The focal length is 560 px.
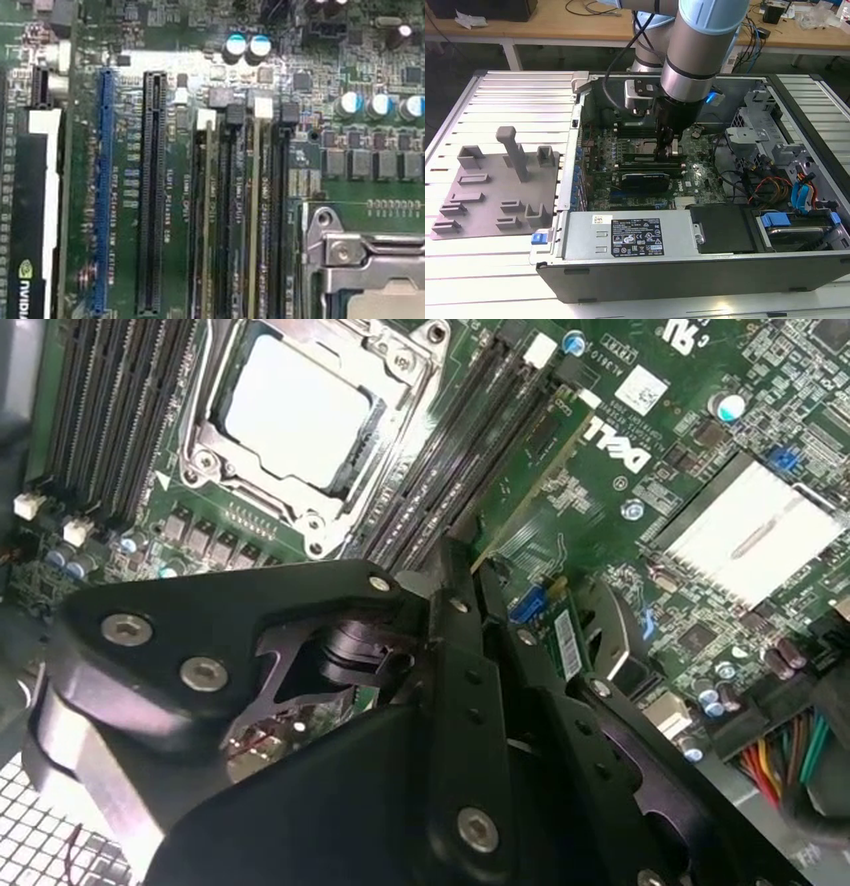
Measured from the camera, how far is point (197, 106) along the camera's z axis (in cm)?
21.8

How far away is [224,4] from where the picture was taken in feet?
0.734

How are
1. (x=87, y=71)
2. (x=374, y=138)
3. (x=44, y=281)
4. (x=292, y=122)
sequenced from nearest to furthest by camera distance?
1. (x=44, y=281)
2. (x=87, y=71)
3. (x=292, y=122)
4. (x=374, y=138)

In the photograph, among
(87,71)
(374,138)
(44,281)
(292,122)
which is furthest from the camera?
(374,138)

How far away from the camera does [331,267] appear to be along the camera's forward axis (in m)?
0.215

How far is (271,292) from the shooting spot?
0.699 feet

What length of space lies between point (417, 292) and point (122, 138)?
12.7 centimetres

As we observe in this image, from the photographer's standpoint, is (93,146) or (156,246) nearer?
(93,146)

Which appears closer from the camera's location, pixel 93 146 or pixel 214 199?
pixel 93 146

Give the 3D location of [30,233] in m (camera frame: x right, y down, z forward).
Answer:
(-0.046, 0.019, 0.143)

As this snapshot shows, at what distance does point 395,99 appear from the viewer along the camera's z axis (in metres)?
0.227

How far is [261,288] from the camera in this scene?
0.692 ft

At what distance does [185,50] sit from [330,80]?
59 mm

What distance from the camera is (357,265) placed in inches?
8.46

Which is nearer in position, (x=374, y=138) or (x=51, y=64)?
(x=51, y=64)

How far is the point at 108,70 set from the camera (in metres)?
0.210

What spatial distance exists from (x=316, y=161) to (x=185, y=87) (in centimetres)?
5.9

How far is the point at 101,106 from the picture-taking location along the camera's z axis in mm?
202

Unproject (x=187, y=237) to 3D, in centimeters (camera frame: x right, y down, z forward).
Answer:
(-0.9, 3.0, 21.3)

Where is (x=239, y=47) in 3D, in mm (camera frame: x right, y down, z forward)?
(11, -43, 215)

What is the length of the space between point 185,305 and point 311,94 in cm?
9.6

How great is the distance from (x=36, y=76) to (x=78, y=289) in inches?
3.41
